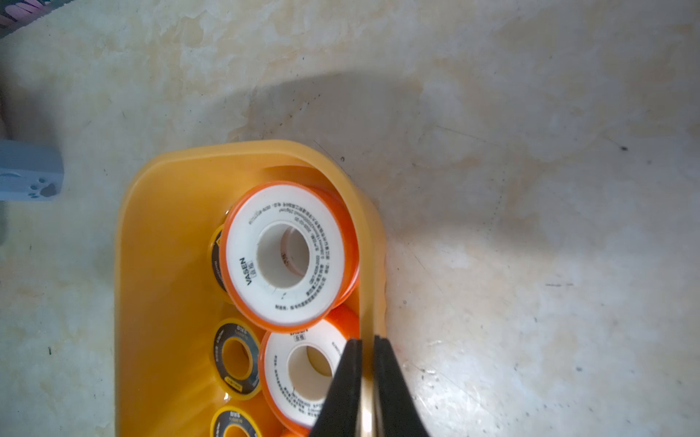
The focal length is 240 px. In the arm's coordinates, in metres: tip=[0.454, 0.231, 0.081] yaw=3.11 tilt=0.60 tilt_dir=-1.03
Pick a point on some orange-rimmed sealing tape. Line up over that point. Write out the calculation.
Orange-rimmed sealing tape: pixel (283, 222)
Where the gripper would land: (395, 301)
Offset right in the picture ≈ -0.047 m
Offset up in the picture ≈ 0.048 m
Picture right, in the arm's axes = (cos(yaw), sin(yaw)) = (cos(3.11), sin(3.11)) = (-1.000, 0.032)
Picture up, in the arm's axes = (-sin(yaw), cos(yaw)) = (-0.032, -1.000)
Move = offset right * picture right + offset up * picture up = -0.047 * (-1.000, 0.032) + 0.048 * (-0.032, -1.000) = (0.045, -0.050) m
New position = tip + move = (0.454, 0.231) + (0.045, -0.050) = (0.499, 0.181) m
Distance to move = sqrt(0.045^2 + (-0.050)^2) = 0.067 m
Lined up before the move (within 0.02 m)? 0.067 >= 0.02, so no
